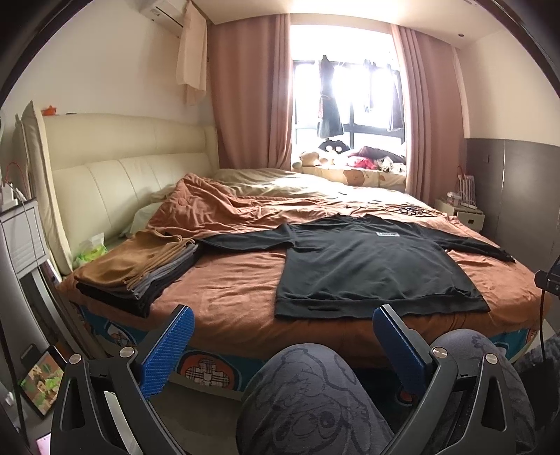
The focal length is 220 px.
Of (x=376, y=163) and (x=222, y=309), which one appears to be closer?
(x=222, y=309)

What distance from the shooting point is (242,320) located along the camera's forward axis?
395 millimetres

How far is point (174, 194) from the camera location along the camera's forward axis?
0.930m

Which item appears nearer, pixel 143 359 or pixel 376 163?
pixel 143 359

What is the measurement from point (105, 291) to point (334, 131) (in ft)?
7.795

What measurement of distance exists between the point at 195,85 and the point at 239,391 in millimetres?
1933

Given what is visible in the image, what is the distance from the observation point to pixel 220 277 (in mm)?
540

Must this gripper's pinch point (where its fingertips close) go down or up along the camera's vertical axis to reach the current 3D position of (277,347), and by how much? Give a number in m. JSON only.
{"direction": "down", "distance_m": 0.165}

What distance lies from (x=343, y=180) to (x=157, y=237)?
1792 millimetres

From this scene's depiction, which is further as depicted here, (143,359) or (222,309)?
(222,309)

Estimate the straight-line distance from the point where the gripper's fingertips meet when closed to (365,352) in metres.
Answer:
0.328

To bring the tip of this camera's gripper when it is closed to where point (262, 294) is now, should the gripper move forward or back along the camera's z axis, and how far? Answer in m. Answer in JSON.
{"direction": "forward", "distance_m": 0.338}

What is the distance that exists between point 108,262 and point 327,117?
7.634 ft

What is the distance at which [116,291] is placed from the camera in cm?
36.1

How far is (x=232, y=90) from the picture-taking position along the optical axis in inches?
67.22

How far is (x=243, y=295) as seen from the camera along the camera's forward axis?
46.6 cm

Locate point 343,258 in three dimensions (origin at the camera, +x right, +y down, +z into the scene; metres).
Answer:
(0.183, 0.045, 0.624)

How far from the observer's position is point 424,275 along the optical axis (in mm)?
496

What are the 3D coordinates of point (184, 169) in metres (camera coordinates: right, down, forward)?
(-0.740, -0.563, 1.450)

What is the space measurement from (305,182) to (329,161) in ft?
2.598

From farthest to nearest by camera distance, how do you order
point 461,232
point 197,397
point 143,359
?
point 461,232, point 197,397, point 143,359

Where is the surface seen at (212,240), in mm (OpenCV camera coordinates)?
(-253, -12, 762)

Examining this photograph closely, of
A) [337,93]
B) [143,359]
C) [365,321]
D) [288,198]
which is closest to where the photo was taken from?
[143,359]

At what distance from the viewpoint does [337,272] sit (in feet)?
1.750

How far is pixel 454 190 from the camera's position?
1.680 m

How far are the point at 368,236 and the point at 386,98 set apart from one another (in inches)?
86.58

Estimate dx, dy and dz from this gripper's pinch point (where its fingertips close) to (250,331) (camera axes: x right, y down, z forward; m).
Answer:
(-0.058, 0.131, 0.251)
